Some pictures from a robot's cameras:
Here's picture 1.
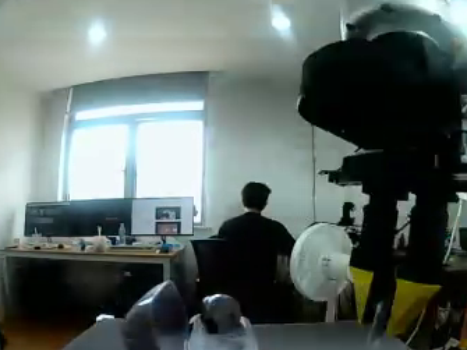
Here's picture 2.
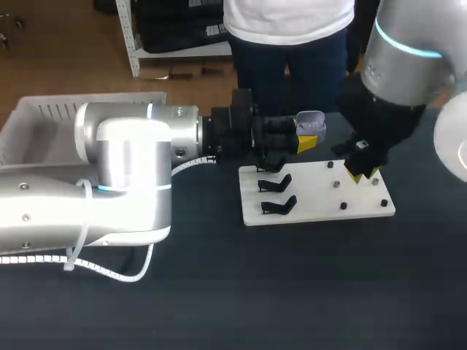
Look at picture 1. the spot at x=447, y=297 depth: 4 feet.
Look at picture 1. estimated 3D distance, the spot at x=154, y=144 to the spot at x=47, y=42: 5 feet.
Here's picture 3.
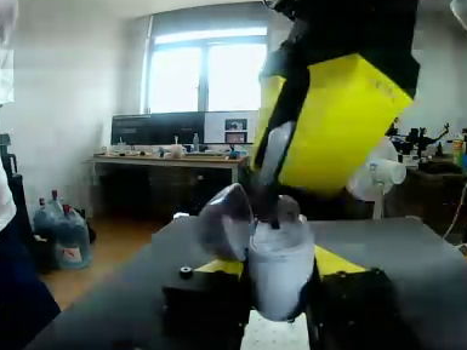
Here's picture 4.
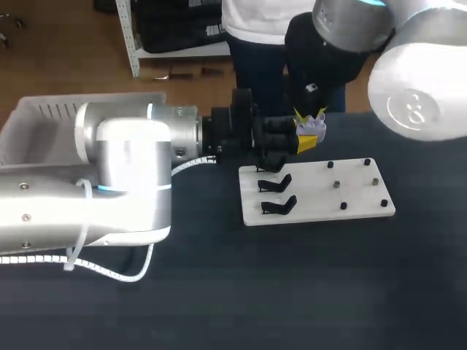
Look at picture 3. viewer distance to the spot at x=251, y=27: 9 feet.
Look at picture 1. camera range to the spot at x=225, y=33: 8 feet.
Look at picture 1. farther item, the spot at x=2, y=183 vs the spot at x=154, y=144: The spot at x=154, y=144.
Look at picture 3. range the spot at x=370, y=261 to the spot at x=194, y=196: 9 feet.
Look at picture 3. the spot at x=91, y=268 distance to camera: 5 feet.
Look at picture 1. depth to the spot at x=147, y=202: 8 feet.
